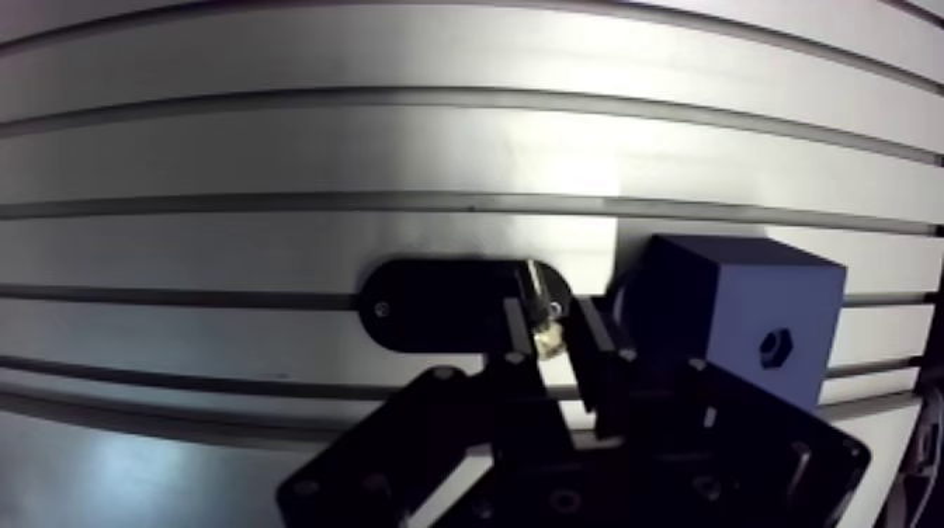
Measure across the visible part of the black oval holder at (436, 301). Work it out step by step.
Physical size ≈ 4.5 cm
Edge pixels: (443, 259), (443, 353)
Size in the image = 353 - 259 = 94 px
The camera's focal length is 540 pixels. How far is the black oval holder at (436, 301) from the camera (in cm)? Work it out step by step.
Distance = focal length * physical size / size in the image = 540 * 4.5 / 94 = 25.9 cm
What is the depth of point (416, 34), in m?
0.236
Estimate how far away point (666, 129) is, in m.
0.250
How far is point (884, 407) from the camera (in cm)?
28.9
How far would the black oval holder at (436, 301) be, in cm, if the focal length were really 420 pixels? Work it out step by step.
Distance = focal length * physical size / size in the image = 420 * 4.5 / 94 = 20.1 cm
